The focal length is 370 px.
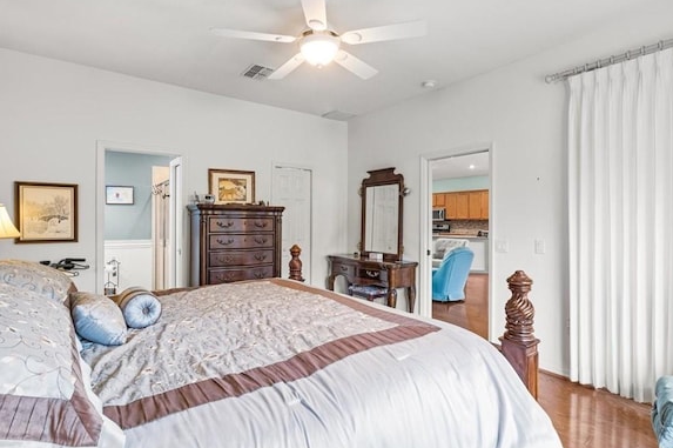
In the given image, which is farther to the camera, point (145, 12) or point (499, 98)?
point (499, 98)

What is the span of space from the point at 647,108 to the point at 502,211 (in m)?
1.31

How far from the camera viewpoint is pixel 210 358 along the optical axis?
51.5 inches

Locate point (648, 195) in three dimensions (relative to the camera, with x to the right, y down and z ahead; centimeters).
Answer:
(214, -19, 260)

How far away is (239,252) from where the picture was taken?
157 inches

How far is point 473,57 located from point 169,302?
3137 millimetres

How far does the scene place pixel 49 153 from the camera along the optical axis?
3.36 m

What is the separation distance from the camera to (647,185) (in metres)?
2.61

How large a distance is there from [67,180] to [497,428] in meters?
3.92

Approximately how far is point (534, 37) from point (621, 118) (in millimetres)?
898

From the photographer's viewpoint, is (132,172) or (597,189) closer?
(597,189)

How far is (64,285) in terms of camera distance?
170 cm

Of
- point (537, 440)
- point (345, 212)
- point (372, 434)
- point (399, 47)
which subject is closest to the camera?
point (372, 434)

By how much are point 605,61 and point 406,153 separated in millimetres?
2123

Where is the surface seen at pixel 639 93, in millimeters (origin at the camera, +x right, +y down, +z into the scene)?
(2101, -906, 2626)

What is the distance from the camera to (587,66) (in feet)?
9.56

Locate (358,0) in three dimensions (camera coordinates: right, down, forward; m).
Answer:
(0.14, -1.46, 2.43)

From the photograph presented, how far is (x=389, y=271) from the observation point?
14.1 feet

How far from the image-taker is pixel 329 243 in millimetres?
5307

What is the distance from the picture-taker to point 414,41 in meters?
3.01

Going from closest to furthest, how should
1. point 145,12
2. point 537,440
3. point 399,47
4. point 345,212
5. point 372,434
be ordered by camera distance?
point 372,434
point 537,440
point 145,12
point 399,47
point 345,212

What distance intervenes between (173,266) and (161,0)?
275 cm

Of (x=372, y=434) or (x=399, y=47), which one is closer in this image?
(x=372, y=434)
